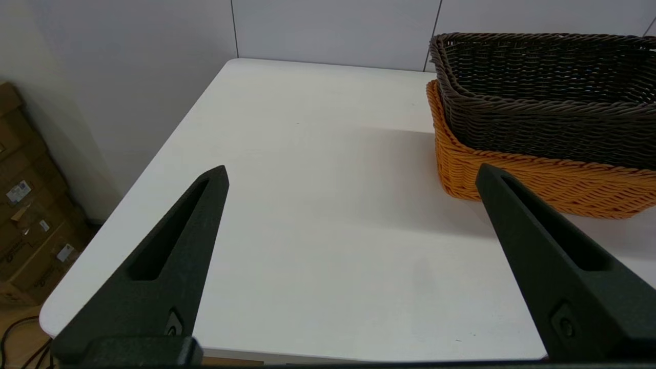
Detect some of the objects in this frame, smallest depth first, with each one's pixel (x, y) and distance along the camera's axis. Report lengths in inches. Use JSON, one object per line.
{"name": "orange wicker basket", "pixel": [594, 190], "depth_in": 13.8}
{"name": "dark brown wicker basket", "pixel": [582, 98], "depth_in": 17.9}
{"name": "cardboard box", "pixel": [15, 131], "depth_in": 34.1}
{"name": "cardboard box", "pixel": [21, 160], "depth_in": 35.2}
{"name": "cardboard box", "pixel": [19, 192], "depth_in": 35.6}
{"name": "cardboard box", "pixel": [19, 238], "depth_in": 36.4}
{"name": "cardboard box", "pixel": [33, 283], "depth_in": 39.0}

